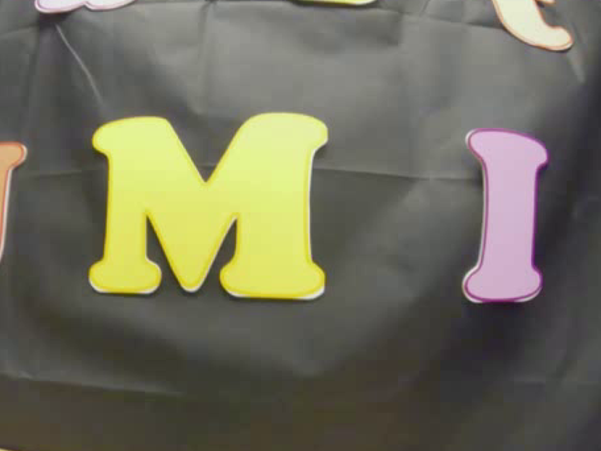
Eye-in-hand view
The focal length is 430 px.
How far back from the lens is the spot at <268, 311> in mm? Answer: 594
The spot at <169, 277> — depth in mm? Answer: 597
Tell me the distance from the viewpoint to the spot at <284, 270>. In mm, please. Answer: 605
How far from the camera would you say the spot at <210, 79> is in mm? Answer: 680
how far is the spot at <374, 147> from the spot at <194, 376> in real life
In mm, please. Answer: 487
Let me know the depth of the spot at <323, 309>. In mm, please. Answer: 598
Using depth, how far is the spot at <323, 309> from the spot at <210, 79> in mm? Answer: 466
